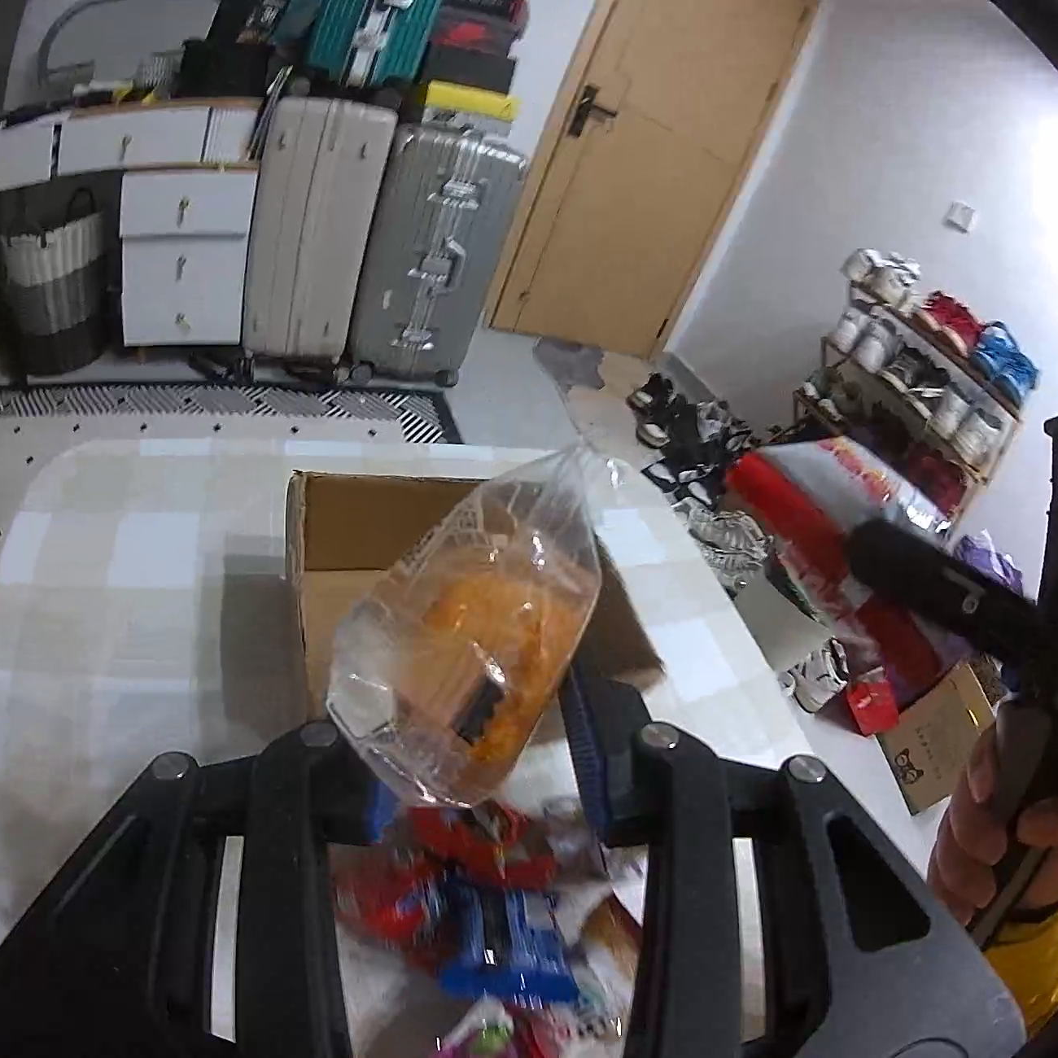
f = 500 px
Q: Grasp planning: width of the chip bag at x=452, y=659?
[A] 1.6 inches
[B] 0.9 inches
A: A
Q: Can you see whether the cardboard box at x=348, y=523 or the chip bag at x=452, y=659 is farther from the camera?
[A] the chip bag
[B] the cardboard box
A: B
